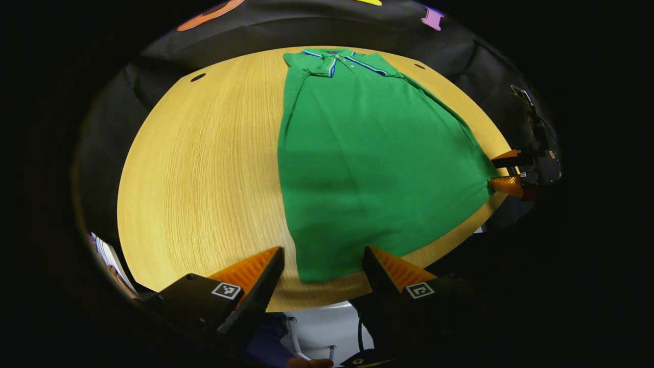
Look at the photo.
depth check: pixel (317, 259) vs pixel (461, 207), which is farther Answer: Pixel (461, 207).
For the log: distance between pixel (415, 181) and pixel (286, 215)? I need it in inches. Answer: Approx. 5.7 inches.
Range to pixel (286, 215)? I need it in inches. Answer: Approx. 5.6 inches.
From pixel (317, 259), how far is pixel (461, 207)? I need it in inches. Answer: Approx. 7.8 inches.
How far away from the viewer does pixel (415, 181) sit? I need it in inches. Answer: Approx. 6.6 inches.
